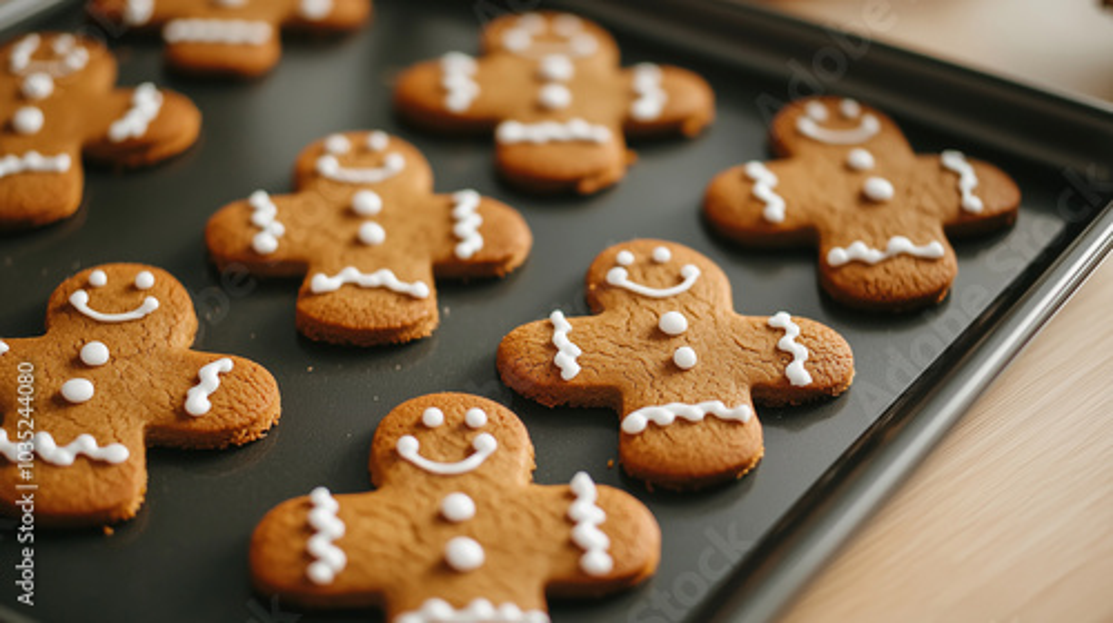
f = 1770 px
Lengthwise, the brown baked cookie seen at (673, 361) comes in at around 2.9 inches.
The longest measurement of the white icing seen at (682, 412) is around 1.1 inches.
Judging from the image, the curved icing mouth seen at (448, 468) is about 0.8 inches long.
